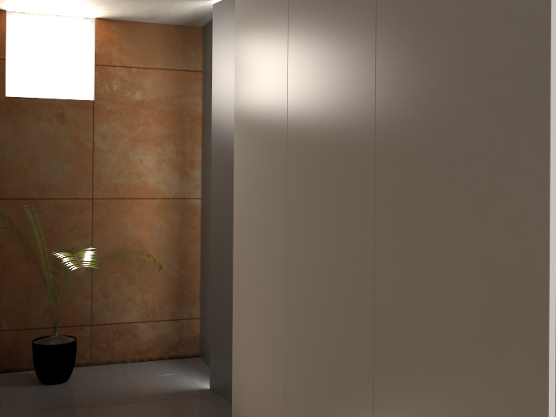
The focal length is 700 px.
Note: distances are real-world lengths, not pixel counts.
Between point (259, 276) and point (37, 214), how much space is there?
2.26 m

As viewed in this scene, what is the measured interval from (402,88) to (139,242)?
136 inches

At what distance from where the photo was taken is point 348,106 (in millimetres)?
2445

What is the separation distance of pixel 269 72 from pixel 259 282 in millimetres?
1000

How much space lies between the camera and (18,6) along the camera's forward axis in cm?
471

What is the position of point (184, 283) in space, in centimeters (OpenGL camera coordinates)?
(-71, -57, -534)

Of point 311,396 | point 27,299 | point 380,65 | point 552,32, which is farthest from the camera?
point 27,299

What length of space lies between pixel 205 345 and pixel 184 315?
291mm

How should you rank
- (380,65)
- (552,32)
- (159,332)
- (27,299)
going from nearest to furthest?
(552,32)
(380,65)
(27,299)
(159,332)

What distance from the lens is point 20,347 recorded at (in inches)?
195

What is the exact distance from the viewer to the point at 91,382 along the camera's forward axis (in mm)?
4719

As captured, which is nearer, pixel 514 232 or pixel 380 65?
pixel 514 232

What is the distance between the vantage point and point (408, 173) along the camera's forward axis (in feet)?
6.82

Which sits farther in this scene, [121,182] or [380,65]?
[121,182]

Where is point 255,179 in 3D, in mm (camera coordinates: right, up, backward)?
(-108, 143, -3417)

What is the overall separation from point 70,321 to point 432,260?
3703mm

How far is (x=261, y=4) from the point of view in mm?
3324

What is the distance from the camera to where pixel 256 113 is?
3.40 meters

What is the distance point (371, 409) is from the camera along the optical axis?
91.1 inches

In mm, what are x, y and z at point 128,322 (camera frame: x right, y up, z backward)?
(-1106, -836, -5206)

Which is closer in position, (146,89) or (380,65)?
(380,65)

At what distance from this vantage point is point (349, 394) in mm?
2466

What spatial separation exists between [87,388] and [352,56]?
3143 millimetres
